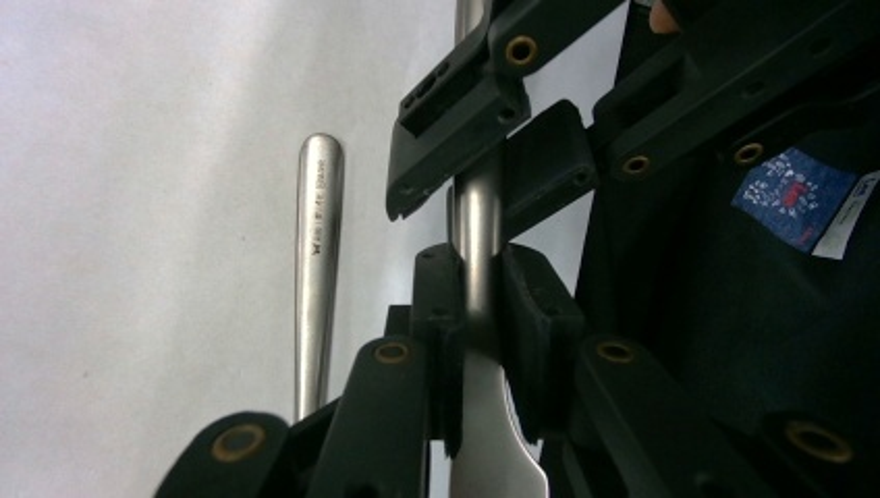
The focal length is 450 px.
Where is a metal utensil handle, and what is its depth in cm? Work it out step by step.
Position in the image: (318, 210)
Edge pixels: (295, 277), (334, 278)
Apparent size = sqrt((334 - 295)^2 + (278 - 277)^2) = 39 px
True size ≈ 1.2 cm
Depth = focal length * true size / apparent size = 450 * 1.2 / 39 = 13.8 cm
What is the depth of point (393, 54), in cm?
14.9
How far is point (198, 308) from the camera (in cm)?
13.3
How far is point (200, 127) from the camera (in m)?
0.14
